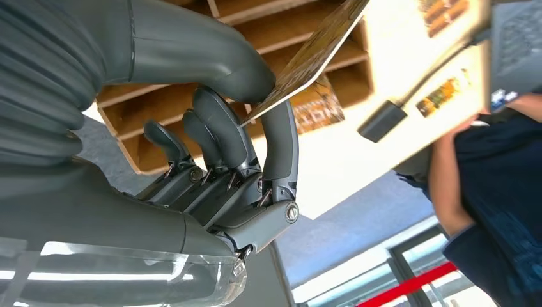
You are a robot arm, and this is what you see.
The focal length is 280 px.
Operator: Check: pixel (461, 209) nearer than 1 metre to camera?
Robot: Yes.
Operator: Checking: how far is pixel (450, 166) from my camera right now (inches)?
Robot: Estimated at 30.5 inches.
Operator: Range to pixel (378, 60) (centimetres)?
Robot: About 40.3 centimetres.
